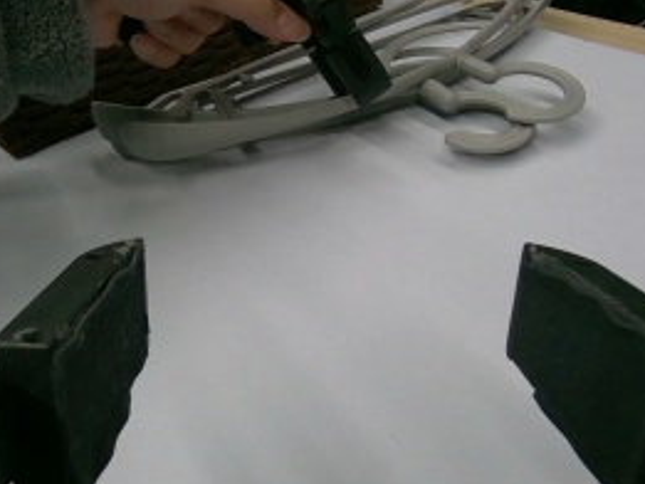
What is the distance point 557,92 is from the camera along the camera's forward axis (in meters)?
0.383

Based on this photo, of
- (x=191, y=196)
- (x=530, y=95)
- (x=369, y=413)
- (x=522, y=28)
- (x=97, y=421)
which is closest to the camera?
(x=97, y=421)

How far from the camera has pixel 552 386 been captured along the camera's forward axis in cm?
9.2

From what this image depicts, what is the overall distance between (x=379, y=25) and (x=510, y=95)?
164mm

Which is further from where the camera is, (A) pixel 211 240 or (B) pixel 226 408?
(A) pixel 211 240

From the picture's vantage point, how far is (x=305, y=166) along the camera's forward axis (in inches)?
13.51

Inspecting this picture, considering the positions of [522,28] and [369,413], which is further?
[522,28]

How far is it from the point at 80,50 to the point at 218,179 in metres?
0.113

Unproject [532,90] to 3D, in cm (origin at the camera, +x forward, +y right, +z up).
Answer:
(38.8, 14.7, 10.7)

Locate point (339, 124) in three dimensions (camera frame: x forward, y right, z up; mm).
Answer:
(376, 11, 82)

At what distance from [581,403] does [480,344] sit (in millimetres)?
152

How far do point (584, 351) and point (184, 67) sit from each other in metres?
0.408

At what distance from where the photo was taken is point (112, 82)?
1.292 ft

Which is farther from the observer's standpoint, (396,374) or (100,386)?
(396,374)

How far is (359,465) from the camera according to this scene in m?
0.199

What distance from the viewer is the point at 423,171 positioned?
32.7 cm

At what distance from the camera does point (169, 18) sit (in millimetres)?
295

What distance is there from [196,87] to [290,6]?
151 millimetres

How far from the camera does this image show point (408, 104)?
1.271ft

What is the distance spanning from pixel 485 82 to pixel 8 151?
347mm

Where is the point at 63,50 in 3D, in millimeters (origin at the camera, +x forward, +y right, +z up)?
(256, -130, 96)

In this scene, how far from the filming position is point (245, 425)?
0.213 m

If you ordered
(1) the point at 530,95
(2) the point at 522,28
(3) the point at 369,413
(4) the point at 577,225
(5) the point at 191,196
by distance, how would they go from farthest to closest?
(2) the point at 522,28 > (1) the point at 530,95 > (5) the point at 191,196 > (4) the point at 577,225 > (3) the point at 369,413
